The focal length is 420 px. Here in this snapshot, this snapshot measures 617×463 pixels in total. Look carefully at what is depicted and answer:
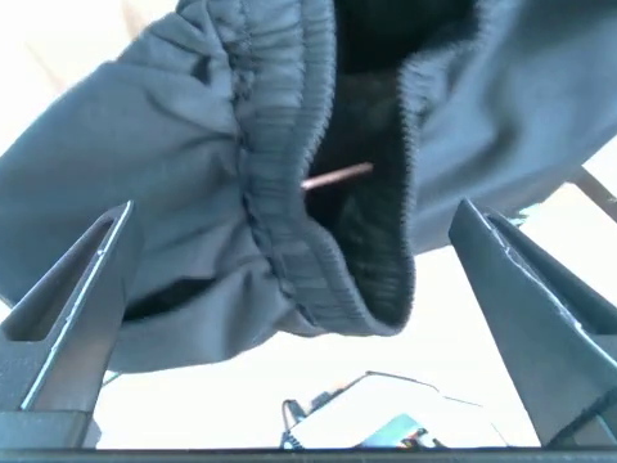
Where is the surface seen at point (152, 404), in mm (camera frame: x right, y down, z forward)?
(-449, 496, 1165)

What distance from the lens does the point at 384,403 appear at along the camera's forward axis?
0.992 metres

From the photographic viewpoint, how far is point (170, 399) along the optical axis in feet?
3.849

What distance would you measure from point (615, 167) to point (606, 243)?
25.5cm

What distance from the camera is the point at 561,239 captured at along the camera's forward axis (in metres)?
1.497

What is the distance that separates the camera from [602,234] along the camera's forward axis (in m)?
1.519

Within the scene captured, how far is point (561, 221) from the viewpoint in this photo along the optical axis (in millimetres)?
1527

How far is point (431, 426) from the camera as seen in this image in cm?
98.2

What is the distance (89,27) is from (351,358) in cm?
96.8

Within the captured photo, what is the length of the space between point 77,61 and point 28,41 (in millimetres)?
78

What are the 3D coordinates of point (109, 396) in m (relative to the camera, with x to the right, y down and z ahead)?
(-0.573, 0.476, 1.158)

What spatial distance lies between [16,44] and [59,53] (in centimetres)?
6.5

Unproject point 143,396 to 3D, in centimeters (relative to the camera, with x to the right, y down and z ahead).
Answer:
(-47.9, 47.8, 117.3)

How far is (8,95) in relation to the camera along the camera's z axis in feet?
2.207

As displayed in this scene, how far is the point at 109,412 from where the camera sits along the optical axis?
1.149m

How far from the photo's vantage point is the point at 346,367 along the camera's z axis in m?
1.142
